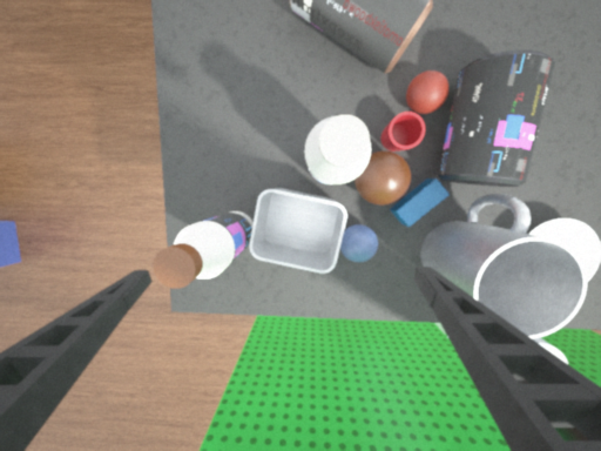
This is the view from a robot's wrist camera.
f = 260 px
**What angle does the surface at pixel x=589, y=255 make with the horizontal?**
roughly 50 deg

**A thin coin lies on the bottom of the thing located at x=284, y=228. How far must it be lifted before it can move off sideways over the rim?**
roughly 6.5 cm

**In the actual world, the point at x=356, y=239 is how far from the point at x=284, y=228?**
roughly 9.0 cm

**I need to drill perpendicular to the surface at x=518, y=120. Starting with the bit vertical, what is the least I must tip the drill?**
roughly 0 deg

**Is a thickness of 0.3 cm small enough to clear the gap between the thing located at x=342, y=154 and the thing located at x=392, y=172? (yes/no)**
yes

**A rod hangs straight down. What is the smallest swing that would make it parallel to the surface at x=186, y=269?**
roughly 90 deg

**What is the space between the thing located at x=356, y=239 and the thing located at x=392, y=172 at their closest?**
roughly 2.7 cm

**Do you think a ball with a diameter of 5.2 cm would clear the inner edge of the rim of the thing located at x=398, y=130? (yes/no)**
no

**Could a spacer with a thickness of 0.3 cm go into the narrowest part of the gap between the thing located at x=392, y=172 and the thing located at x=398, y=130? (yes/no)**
yes

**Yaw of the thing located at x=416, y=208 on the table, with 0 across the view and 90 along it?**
roughly 41 deg

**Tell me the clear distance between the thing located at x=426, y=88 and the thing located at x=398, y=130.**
roughly 1.2 cm

